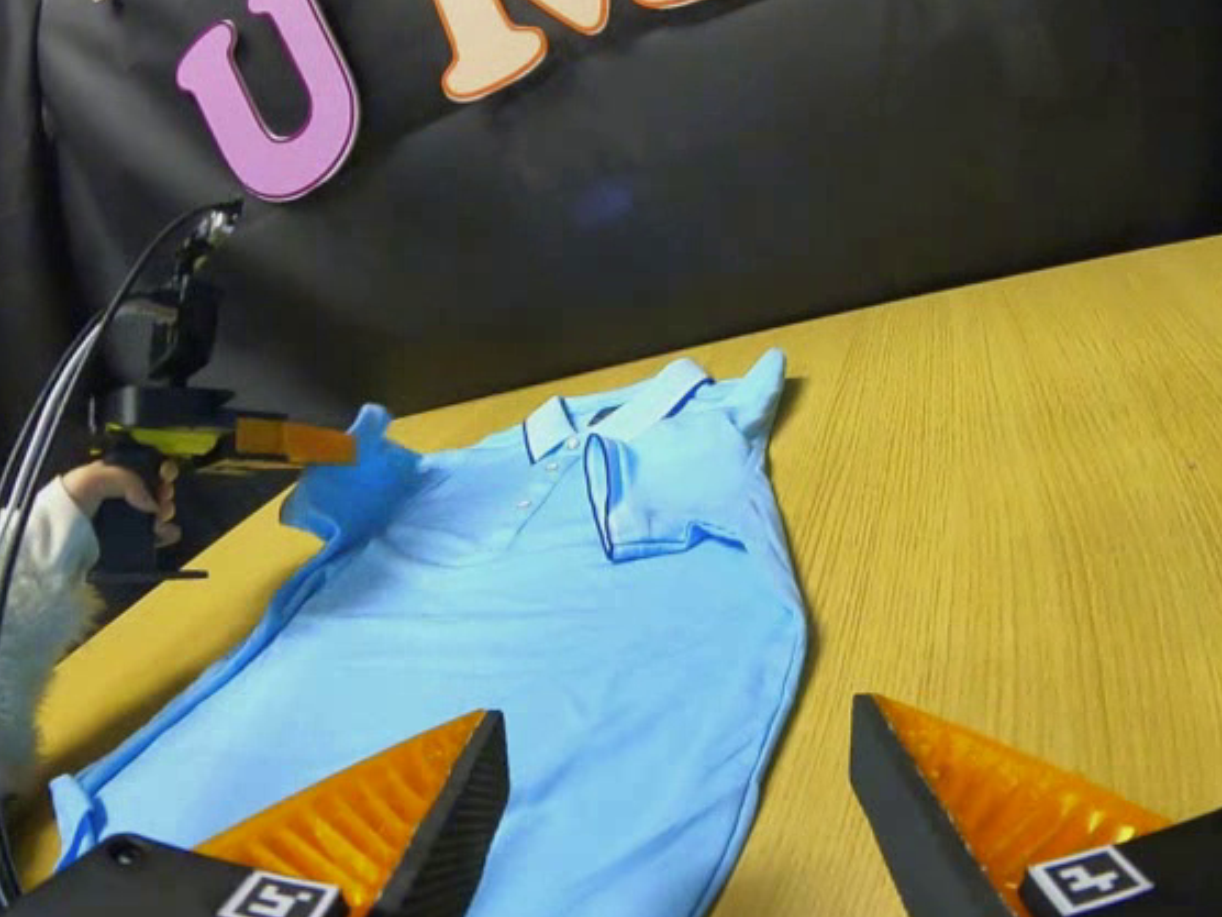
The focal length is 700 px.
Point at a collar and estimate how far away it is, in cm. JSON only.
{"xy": [653, 399], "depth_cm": 56.9}
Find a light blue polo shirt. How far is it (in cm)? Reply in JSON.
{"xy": [546, 579], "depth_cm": 36.8}
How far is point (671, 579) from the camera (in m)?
0.326
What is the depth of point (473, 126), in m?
0.638
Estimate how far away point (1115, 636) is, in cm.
18.9
